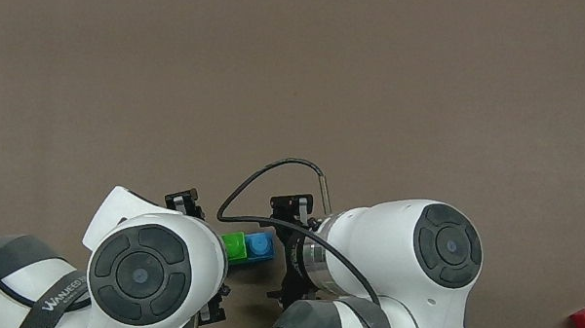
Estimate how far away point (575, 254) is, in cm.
85.2
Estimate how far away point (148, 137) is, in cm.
87.8
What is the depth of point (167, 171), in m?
0.873
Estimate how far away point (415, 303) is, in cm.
55.3
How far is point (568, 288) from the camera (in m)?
0.850
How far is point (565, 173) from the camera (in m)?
0.873
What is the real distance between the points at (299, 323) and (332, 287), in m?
0.124
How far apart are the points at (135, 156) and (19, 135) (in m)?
0.154
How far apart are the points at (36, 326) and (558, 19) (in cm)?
76.4
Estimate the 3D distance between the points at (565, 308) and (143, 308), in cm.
60.0
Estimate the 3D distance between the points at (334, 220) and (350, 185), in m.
0.242
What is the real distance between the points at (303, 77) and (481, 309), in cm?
37.8
